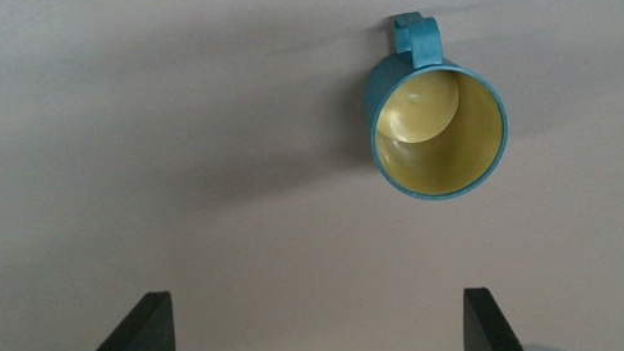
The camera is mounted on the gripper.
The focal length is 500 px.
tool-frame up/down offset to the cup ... 3.3cm up
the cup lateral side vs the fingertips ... right
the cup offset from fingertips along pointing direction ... 22.3cm
